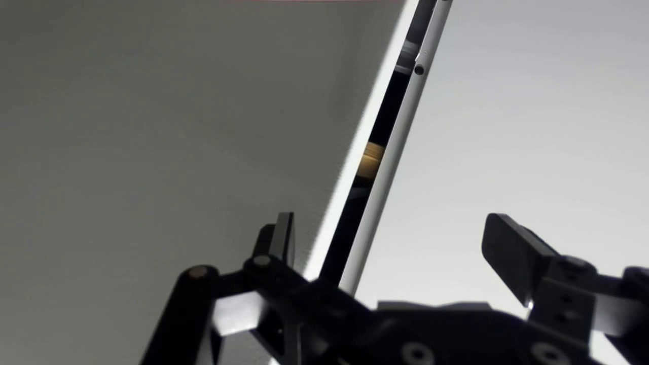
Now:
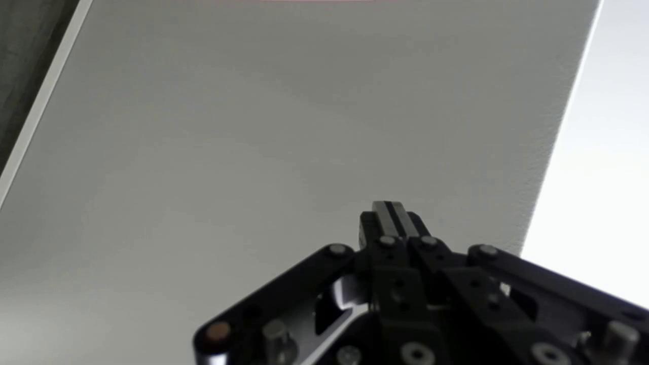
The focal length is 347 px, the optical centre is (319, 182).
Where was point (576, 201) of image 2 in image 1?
[449, 239]
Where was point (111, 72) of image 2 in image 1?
out of view
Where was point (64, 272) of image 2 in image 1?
out of view
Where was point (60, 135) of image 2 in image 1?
out of view
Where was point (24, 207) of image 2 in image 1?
out of view
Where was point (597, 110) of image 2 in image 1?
[465, 159]
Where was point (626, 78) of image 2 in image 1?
[488, 133]
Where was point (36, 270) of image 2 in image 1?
out of view
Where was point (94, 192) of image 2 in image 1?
out of view
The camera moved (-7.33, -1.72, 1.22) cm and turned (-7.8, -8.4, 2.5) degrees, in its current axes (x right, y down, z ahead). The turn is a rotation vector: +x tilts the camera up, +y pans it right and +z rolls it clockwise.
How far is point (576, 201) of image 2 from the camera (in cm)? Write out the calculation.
Match in image 1: (449, 239)
Lens distortion: small
Corrected for the turn = (449, 239) rotated by (7.8, 8.4, -2.5) degrees = (510, 186)
Shift in x = 510 - 576 = -66 px
Pixels from centre = 510 - 319 = 191 px
Depth = (focal length * move right - pixels from centre * move ahead) / shift = (347 * (-7.33) - 191 * 1.22) / (-66) = (-2543.51 - 233.02) / (-66) = -2776.53 / (-66) = 42.1 cm
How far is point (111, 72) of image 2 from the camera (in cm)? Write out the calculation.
Match in image 1: out of view, so can't triangulate
Depth by eye ≈ 46.6 cm
